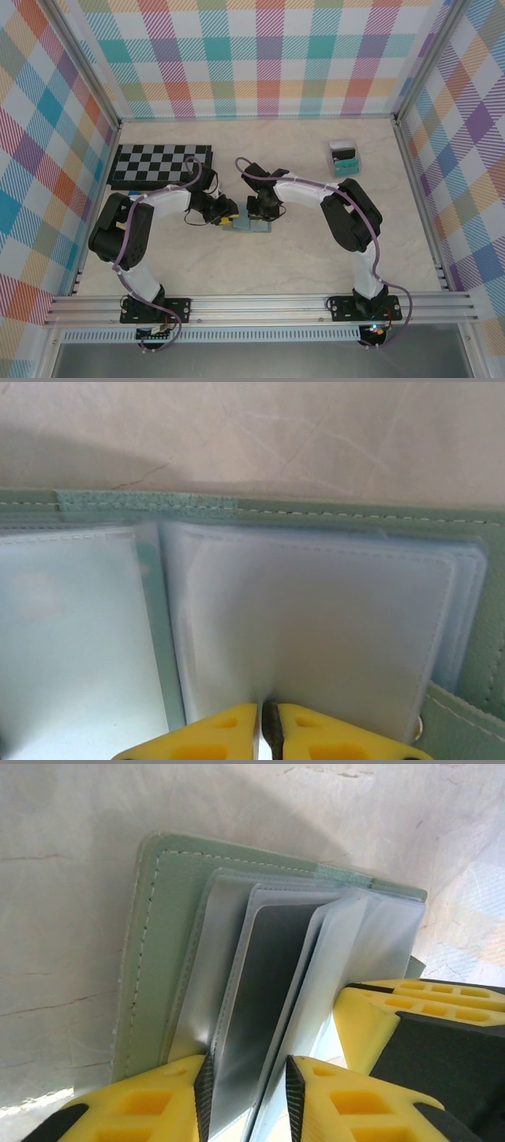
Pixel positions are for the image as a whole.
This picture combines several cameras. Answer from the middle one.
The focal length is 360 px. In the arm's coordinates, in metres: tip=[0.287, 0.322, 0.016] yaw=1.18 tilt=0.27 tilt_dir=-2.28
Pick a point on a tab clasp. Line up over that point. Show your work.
Tab clasp: at (483, 730)
Where the gripper would land: (266, 721)
Gap right in the picture ≈ 0.045 m
Gap up in the picture ≈ 0.016 m (measured in the arm's xy plane; from this camera angle, the point appears below the landing spot)
Picture right, in the arm's axes = (cos(yaw), sin(yaw)) = (cos(1.18), sin(1.18)) = (0.381, 0.925)
Picture up, in the arm's axes = (-sin(yaw), cos(yaw)) = (-0.925, 0.381)
Move = gap right × picture right + gap up × picture up = 0.045 × (0.381, 0.925) + 0.016 × (-0.925, 0.381) = (0.002, 0.048) m
New position = tip + move = (0.287, 0.322) + (0.002, 0.048) = (0.289, 0.370) m
Length of the move = √(0.002² + 0.048²) = 0.048 m
Lined up already (within 0.02 m)? 0.048 ≥ 0.02, so no
